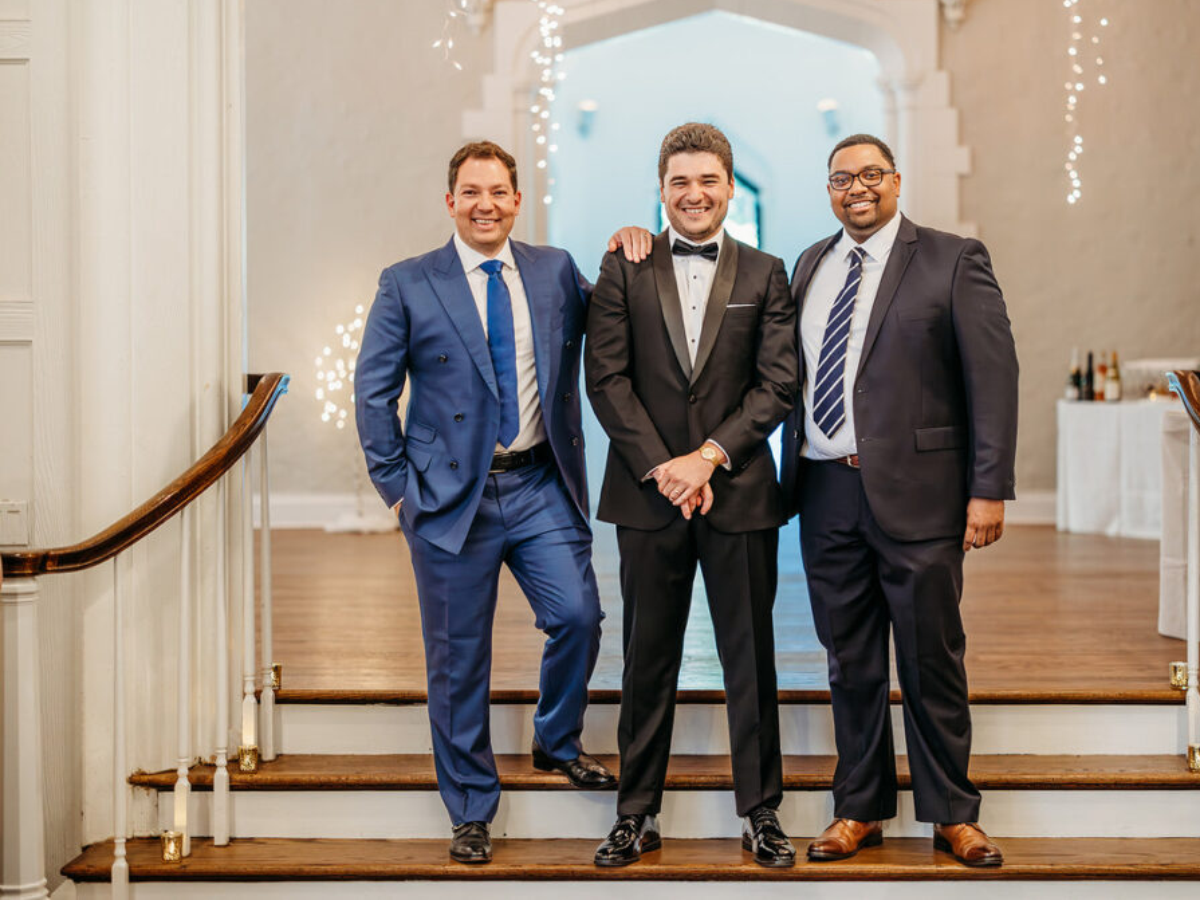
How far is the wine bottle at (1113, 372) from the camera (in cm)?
750.4
